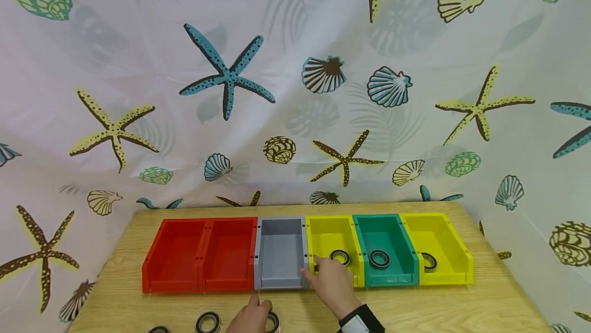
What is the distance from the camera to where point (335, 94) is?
57.1 cm

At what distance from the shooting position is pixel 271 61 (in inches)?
20.05

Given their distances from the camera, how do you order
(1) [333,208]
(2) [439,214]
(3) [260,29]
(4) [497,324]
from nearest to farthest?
(3) [260,29], (4) [497,324], (2) [439,214], (1) [333,208]

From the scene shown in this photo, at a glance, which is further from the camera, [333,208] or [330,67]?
[333,208]

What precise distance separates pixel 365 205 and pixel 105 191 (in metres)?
0.703

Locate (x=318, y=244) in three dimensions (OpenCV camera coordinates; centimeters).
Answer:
(6.2, 22.9, 72.4)

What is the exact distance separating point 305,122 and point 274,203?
33.2 cm

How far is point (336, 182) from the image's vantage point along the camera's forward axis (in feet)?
2.492

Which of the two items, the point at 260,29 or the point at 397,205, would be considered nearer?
the point at 260,29

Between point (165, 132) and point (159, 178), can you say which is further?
point (159, 178)

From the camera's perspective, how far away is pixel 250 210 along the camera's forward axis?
79.1 cm

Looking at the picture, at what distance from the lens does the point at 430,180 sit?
2.636 ft

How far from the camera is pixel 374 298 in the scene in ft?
2.025

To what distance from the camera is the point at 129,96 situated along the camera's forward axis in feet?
1.786

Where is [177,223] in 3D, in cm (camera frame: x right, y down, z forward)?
(-30.0, 16.0, 68.8)

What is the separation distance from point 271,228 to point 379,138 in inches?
15.14

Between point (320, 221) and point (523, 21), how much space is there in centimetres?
63.3

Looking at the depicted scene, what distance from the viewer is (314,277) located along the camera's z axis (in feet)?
1.849

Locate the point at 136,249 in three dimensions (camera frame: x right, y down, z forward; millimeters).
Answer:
(-416, 240, 709)

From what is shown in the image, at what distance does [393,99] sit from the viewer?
0.584 meters

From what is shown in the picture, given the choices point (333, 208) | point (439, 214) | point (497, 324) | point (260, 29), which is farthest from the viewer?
point (333, 208)

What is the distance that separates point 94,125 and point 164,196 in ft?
1.033

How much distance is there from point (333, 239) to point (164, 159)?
496 mm
